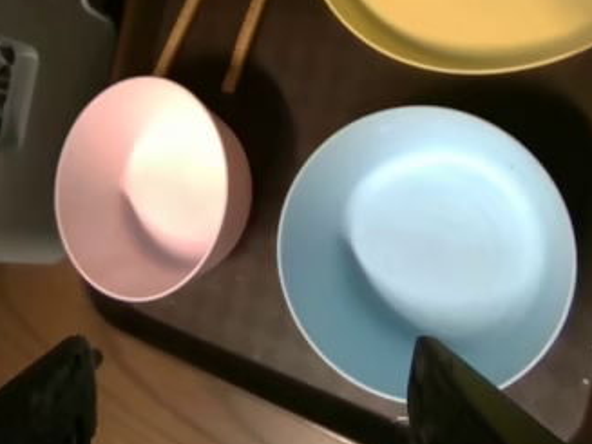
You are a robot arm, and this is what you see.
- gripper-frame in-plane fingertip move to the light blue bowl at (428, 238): right by 8.5 cm / down by 7.2 cm
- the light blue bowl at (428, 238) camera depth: 27.6 cm
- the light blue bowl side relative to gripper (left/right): right
